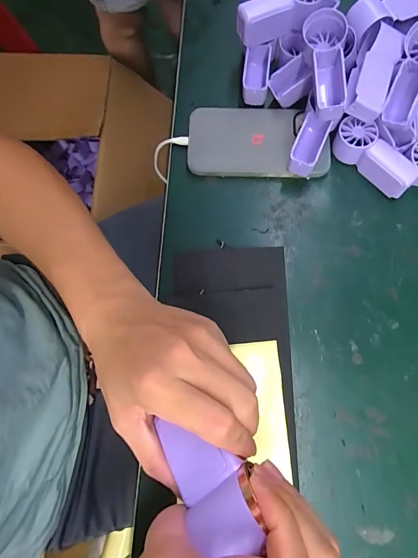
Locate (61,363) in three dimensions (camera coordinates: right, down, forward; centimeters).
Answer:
(-16.0, 9.2, 40.7)

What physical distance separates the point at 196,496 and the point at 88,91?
783 mm

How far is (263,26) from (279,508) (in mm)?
408

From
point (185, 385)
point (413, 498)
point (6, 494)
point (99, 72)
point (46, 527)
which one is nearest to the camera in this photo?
point (185, 385)

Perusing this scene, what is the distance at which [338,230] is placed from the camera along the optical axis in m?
0.349

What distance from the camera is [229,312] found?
336mm

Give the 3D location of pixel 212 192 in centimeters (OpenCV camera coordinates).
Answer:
(0.6, -9.6, 37.7)

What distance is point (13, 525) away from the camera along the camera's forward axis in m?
0.381

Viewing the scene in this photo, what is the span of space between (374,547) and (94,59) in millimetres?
887

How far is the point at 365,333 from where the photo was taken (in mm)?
331

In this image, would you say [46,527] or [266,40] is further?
[46,527]

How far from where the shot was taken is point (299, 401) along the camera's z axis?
1.068ft

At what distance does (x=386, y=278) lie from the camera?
0.340 meters

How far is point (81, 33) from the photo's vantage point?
129.5 cm

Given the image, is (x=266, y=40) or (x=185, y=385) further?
(x=266, y=40)

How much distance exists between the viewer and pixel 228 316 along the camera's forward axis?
33.5 centimetres

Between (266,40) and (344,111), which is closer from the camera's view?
(344,111)

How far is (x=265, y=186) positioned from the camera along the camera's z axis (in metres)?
0.368

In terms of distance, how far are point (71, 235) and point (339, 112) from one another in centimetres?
27.3

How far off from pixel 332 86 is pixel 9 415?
44.1 centimetres

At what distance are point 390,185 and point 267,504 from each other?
0.304 meters

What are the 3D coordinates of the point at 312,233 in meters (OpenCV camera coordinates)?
(0.108, -0.048, 0.350)

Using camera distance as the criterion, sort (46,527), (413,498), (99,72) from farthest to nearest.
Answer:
(99,72), (46,527), (413,498)
